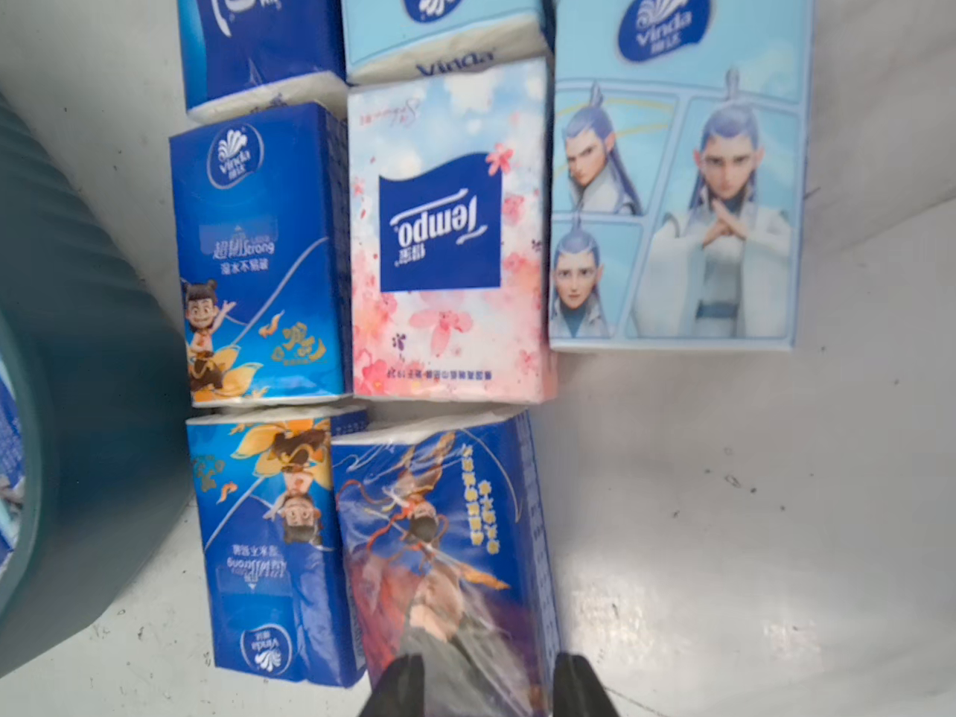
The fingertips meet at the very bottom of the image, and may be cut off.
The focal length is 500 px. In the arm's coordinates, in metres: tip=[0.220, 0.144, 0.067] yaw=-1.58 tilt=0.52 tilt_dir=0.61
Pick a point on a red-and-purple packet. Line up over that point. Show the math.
Red-and-purple packet: at (441, 556)
Where the gripper would land: (525, 617)
Gap right in the image ~ -0.021 m
Gap up in the image ~ 0.012 m
Image right, in the arm's axes = (cos(yaw), sin(yaw)) = (cos(-1.58), sin(-1.58)) = (-0.009, -1.000)
Image up, in the arm's axes = (-sin(yaw), cos(yaw)) = (1.000, -0.009)
Move = gap right * image right + gap up * image up = -0.021 * (-0.009, -1.000) + 0.012 * (1.000, -0.009) = (0.012, 0.021) m
Goal = tip + move = (0.220, 0.144) + (0.012, 0.021) = (0.232, 0.165) m
Distance to move = sqrt(0.012**2 + 0.021**2) = 0.024 m
Lined up before moving (within 0.02 m)? 0.024 >= 0.02, so no
